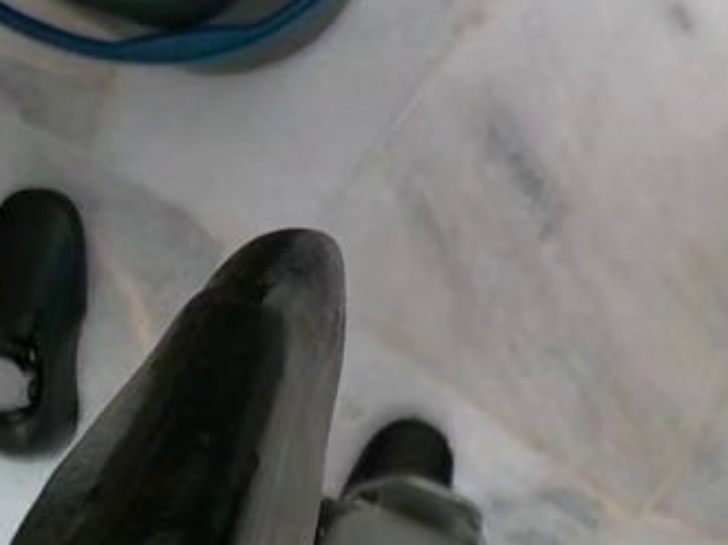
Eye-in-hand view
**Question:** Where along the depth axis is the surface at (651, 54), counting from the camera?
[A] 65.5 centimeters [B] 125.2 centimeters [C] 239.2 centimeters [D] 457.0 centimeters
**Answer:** A

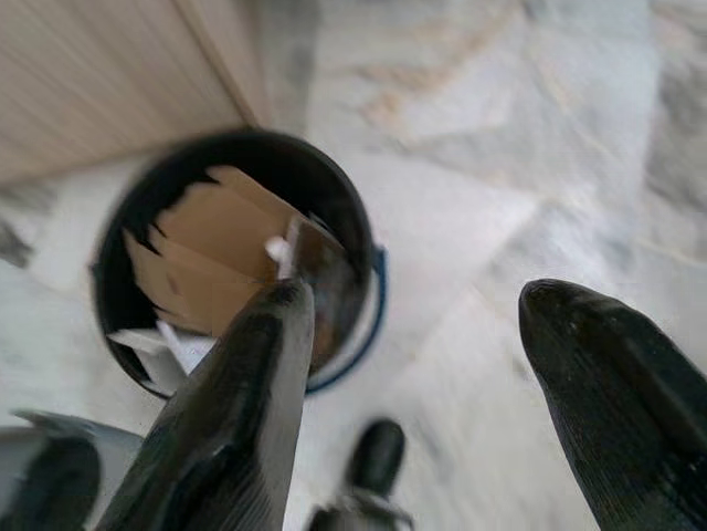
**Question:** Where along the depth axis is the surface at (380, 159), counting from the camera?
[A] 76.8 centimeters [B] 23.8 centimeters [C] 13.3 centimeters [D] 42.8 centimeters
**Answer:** A

